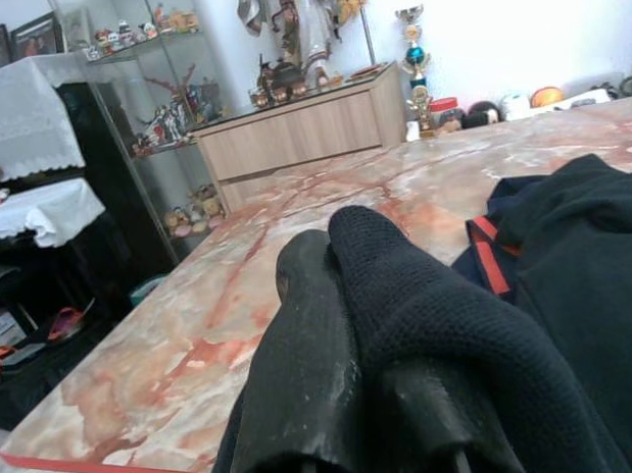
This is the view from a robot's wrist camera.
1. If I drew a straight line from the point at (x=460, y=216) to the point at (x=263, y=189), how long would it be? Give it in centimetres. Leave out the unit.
50.6
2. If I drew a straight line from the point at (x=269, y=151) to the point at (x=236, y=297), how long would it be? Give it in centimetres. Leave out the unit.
71.9
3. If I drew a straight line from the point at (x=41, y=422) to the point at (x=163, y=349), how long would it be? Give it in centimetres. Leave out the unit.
12.5
